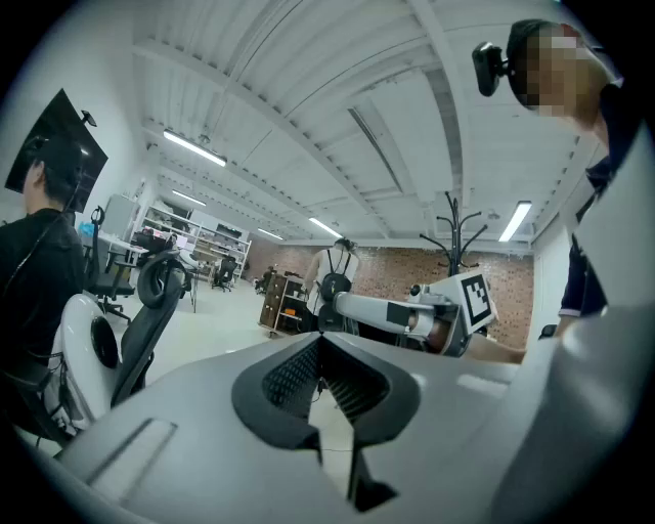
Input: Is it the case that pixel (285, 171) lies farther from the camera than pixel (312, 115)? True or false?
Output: true
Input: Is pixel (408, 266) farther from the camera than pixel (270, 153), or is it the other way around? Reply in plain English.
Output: Pixel (408, 266), by depth.
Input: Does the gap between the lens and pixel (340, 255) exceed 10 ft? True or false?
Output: false
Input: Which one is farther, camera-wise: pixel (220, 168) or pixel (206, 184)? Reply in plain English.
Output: Pixel (206, 184) is the farther one.
